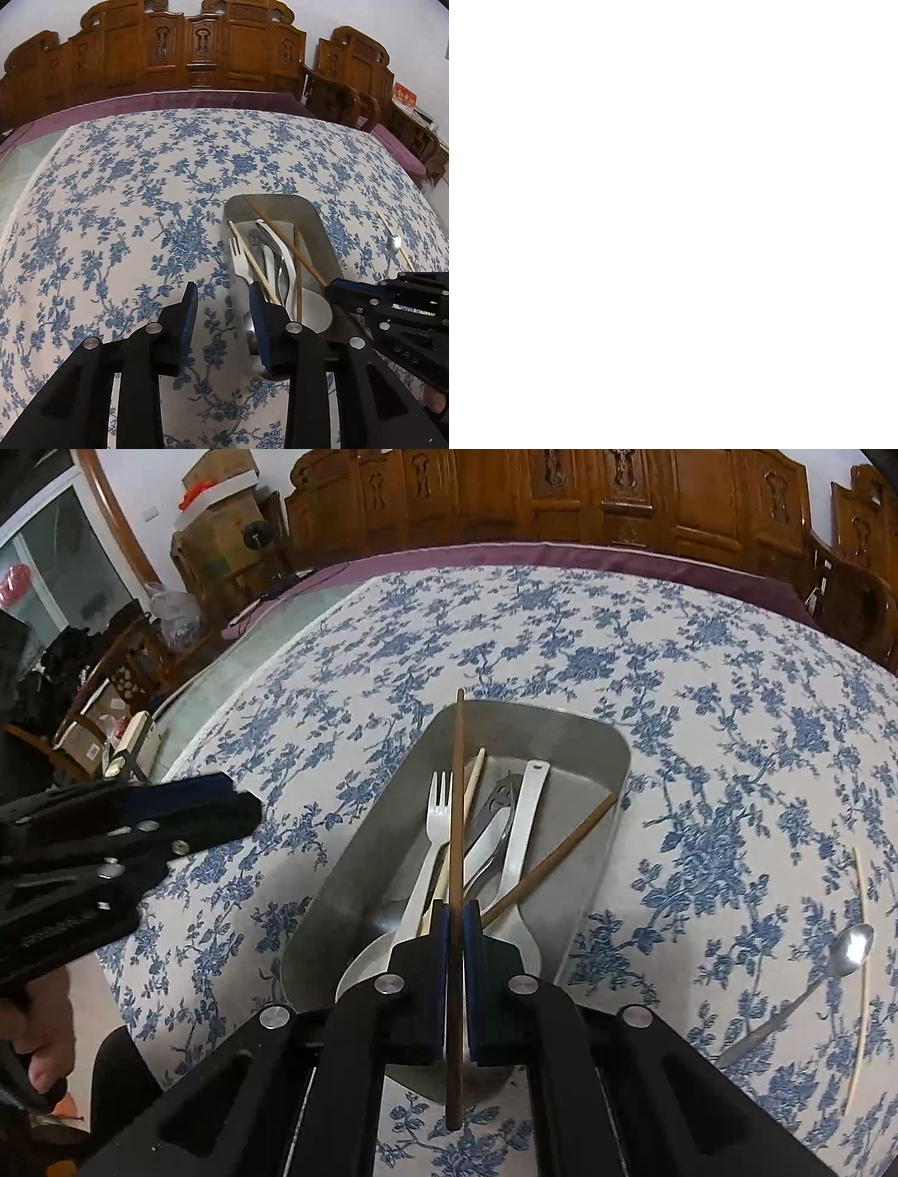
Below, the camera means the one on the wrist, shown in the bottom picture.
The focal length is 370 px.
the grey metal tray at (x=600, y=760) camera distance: 213 mm
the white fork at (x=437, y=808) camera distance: 235 mm
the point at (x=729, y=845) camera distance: 184 mm
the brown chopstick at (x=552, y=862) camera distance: 204 mm
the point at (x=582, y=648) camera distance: 328 mm
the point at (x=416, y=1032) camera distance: 67 mm
